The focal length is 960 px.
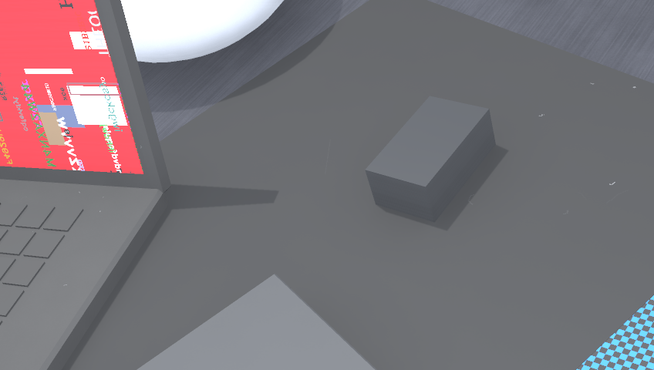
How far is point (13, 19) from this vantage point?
0.481 metres

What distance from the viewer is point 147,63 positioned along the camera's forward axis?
625 millimetres

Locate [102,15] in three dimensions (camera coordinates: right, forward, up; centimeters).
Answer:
(-10.7, 45.8, 8.1)

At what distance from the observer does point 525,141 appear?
472mm

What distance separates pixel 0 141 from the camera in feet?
1.737

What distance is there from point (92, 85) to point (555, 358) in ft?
0.861

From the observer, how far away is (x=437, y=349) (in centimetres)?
39.0

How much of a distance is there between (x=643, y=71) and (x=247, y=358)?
255 mm

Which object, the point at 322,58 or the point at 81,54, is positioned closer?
the point at 81,54

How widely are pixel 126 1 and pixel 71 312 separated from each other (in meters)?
0.289

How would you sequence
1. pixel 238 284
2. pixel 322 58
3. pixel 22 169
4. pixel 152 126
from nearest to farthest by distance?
pixel 238 284
pixel 152 126
pixel 22 169
pixel 322 58

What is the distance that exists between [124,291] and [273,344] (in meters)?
0.110

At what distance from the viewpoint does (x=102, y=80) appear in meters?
0.478

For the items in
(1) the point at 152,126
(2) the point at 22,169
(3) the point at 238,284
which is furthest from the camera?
(2) the point at 22,169

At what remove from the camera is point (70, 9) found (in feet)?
1.521

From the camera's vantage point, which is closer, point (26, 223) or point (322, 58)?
point (26, 223)

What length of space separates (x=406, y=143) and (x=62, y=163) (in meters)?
0.191

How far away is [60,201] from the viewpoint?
51.4cm

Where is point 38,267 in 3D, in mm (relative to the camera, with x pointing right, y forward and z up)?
(-143, 475, -41)

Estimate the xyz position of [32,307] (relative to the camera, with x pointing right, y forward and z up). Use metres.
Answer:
(-0.140, 0.456, -0.058)

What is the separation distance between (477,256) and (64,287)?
19.8 cm

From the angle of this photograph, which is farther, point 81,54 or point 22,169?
point 22,169

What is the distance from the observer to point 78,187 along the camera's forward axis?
1.705 ft
